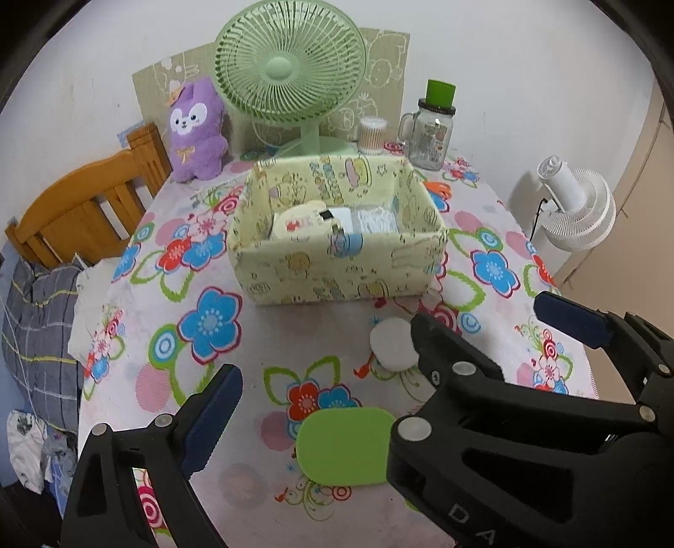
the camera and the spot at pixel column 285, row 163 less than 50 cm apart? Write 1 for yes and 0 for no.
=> 1
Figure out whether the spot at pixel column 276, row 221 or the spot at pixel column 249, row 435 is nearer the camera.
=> spot at pixel column 249, row 435
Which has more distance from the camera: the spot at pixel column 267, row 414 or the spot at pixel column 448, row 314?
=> spot at pixel column 448, row 314
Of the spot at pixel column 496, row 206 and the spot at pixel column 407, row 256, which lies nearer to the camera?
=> spot at pixel column 407, row 256
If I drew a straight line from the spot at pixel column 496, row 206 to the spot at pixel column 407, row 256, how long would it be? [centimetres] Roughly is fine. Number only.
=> 32
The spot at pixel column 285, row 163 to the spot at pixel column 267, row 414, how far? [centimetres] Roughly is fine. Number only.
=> 28
